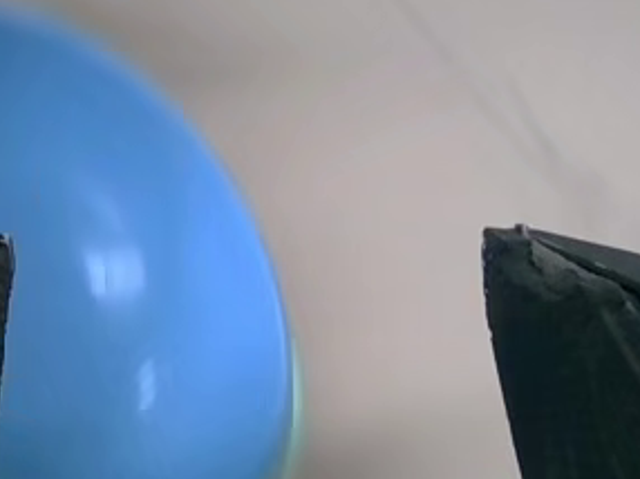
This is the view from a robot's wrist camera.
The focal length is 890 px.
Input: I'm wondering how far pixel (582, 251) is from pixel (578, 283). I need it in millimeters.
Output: 8
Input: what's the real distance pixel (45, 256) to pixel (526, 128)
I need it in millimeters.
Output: 260
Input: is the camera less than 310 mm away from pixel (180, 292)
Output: Yes.
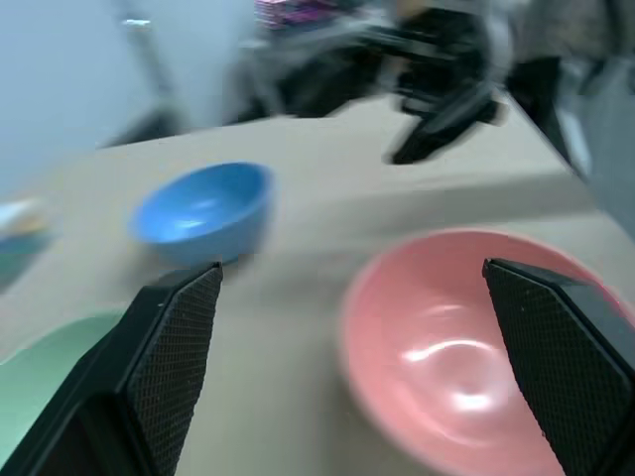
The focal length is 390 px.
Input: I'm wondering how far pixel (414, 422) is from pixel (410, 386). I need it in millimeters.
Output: 24
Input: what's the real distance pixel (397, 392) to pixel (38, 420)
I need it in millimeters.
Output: 201
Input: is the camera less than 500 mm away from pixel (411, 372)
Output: Yes.
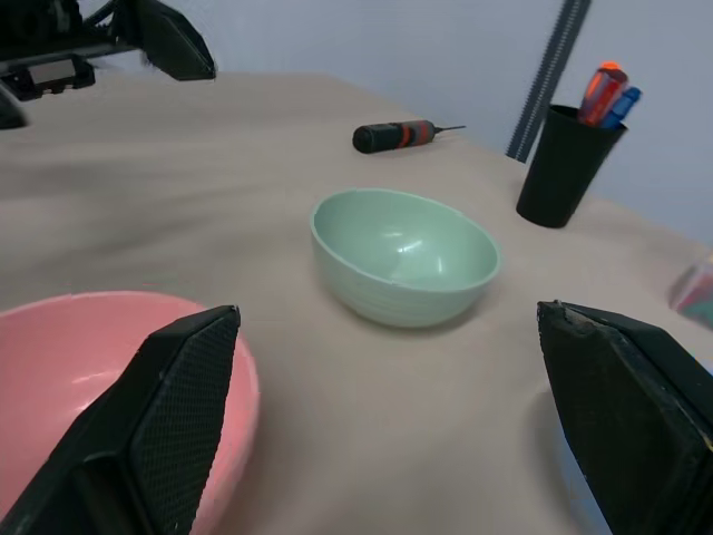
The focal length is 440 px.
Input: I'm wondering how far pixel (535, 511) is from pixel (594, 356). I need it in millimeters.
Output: 178
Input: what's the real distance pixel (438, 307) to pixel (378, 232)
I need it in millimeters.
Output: 107
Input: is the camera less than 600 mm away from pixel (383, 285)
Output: Yes.
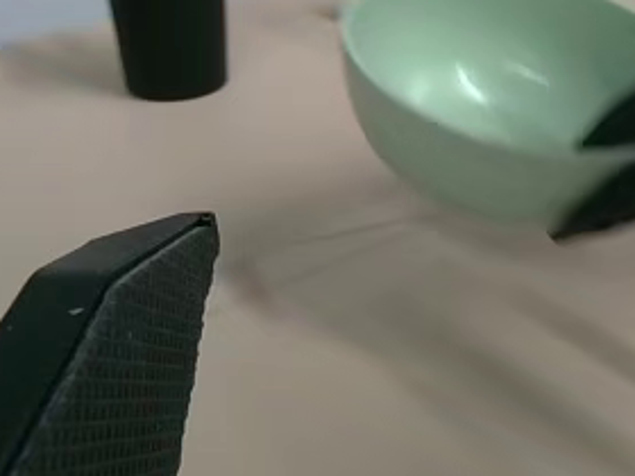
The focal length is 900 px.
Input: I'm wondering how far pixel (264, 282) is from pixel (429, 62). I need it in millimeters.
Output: 110
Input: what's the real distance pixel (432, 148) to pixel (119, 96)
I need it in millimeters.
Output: 340
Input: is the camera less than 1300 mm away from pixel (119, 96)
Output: Yes.
